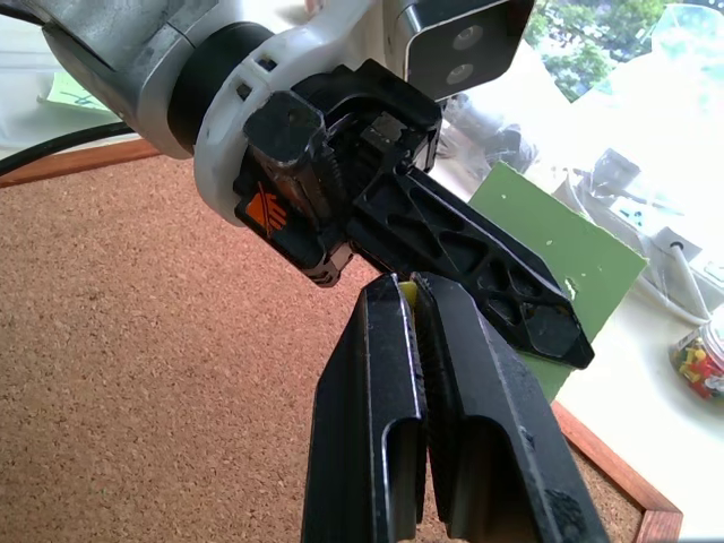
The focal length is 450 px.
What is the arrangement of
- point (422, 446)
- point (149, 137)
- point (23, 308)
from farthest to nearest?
point (23, 308) > point (149, 137) > point (422, 446)

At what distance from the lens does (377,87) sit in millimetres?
117

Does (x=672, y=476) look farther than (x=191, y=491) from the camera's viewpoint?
Yes

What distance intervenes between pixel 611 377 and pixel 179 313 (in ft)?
0.95

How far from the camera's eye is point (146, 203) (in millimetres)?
273

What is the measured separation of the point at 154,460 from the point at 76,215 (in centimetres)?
15.1

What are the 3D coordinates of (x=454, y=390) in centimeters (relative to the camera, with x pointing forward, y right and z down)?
(6.3, 1.4, 1.7)

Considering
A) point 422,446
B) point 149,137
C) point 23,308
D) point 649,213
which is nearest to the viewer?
point 422,446

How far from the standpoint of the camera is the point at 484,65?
13.2 centimetres

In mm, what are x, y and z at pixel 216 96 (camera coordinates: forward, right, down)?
(112, -35, -44)

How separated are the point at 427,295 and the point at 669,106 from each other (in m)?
0.33

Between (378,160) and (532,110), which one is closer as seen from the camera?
(378,160)

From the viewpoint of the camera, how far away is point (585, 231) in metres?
0.12

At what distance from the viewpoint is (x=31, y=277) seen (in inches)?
8.45

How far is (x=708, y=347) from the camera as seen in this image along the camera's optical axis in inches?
12.90

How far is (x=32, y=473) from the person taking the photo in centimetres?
16.2

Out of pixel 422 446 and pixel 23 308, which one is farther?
pixel 23 308

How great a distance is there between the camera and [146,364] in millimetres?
203

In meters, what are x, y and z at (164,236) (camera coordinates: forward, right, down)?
(0.259, -0.112, -0.020)

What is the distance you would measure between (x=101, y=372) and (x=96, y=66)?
133 mm

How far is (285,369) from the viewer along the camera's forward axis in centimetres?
22.5

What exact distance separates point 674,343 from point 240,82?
404 mm
